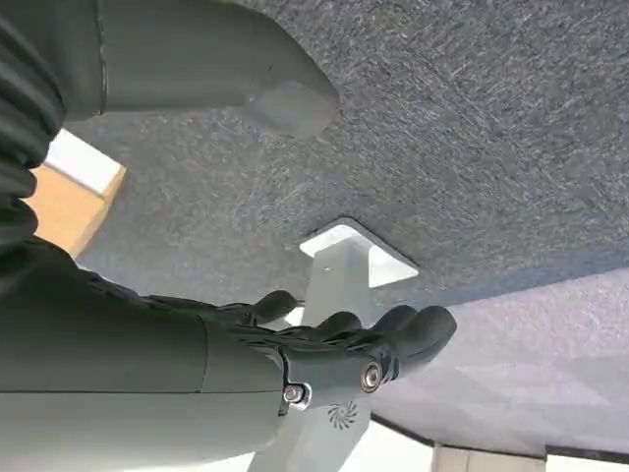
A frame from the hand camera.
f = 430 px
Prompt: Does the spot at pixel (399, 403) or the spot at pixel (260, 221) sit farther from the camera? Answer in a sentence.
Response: In this photo, of the spot at pixel (399, 403) and the spot at pixel (260, 221), the more distant one is the spot at pixel (399, 403).

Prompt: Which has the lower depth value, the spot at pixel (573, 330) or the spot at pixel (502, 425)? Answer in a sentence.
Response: The nearer to the camera, of the spot at pixel (573, 330) and the spot at pixel (502, 425), is the spot at pixel (573, 330).

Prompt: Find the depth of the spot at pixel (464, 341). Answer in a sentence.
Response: The z-distance from the camera to the spot at pixel (464, 341) is 5.1 ft.

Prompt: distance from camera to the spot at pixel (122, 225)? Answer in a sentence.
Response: The distance between the lens and the spot at pixel (122, 225) is 5.6 ft.

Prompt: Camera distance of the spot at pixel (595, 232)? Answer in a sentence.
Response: From where the picture was taken, the spot at pixel (595, 232) is about 2.9 ft away.

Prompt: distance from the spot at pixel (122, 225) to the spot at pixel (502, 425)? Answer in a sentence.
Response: The spot at pixel (122, 225) and the spot at pixel (502, 425) sit about 6.9 ft from each other.

